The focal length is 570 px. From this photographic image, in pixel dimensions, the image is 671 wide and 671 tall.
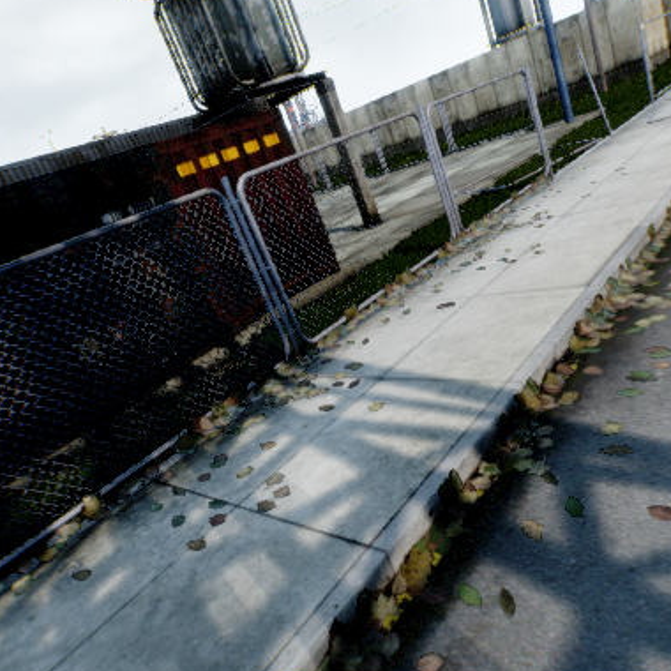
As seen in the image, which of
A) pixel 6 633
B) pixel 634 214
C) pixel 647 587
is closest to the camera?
pixel 647 587

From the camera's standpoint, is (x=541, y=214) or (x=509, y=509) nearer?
(x=509, y=509)

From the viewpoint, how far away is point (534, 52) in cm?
2764

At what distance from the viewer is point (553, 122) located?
21.7 metres

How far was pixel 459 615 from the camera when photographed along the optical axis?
2844mm

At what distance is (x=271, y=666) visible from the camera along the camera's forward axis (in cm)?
276

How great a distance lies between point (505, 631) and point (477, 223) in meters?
7.47

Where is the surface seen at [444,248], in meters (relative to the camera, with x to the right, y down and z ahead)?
(1.66, -1.32, 8.52)

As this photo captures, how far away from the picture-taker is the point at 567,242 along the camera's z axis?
7.12 metres

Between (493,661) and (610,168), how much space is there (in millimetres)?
9932

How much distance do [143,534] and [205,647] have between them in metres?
1.55

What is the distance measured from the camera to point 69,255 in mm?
7330

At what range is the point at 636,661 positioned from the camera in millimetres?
2291

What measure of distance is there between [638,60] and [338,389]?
27.0m

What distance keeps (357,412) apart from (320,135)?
3689 cm

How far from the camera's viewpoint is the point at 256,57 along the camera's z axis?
11.9 meters

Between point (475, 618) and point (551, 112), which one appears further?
point (551, 112)

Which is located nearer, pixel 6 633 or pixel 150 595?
pixel 150 595

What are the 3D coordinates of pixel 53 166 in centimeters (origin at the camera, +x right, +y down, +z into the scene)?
(-1234, -742, 2564)

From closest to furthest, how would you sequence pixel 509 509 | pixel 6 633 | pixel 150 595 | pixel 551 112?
pixel 509 509
pixel 150 595
pixel 6 633
pixel 551 112

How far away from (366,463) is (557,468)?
4.34 ft

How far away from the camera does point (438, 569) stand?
318 centimetres

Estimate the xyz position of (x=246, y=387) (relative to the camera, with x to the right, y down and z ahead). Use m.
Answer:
(-0.92, 0.55, 5.99)
